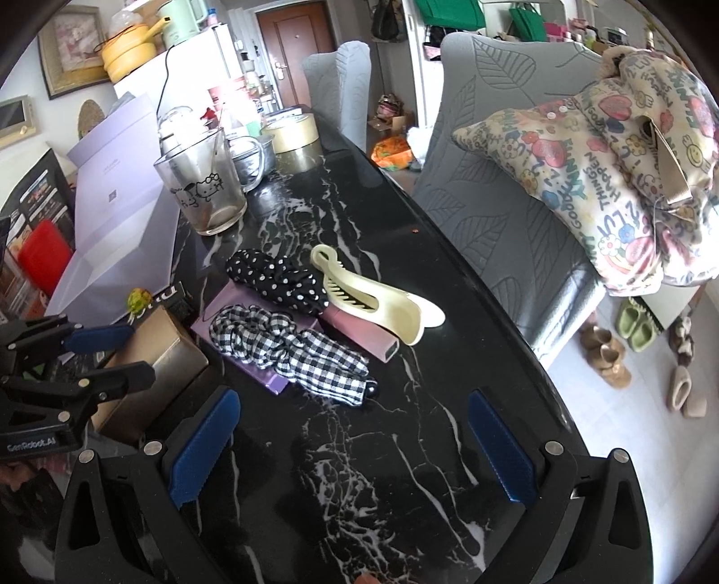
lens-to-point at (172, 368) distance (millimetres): 151
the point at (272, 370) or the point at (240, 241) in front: point at (272, 370)
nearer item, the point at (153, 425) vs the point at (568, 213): point at (153, 425)
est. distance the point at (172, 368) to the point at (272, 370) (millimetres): 74
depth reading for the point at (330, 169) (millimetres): 341
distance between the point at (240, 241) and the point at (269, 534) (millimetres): 259
